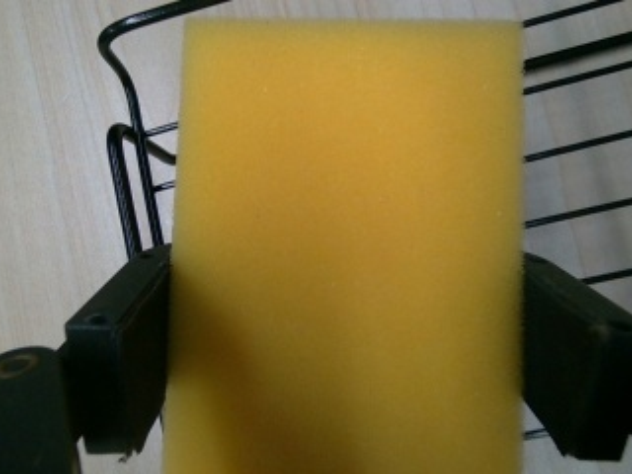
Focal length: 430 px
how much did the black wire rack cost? can't tell from a photo
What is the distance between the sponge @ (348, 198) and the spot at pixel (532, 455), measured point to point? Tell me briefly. Around 5.0 inches.
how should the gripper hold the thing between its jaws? grip it gently by its two sides, since it looks soft and will squash if squeezed hard.
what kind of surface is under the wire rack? it's a pale surface with a light wood-grain look.
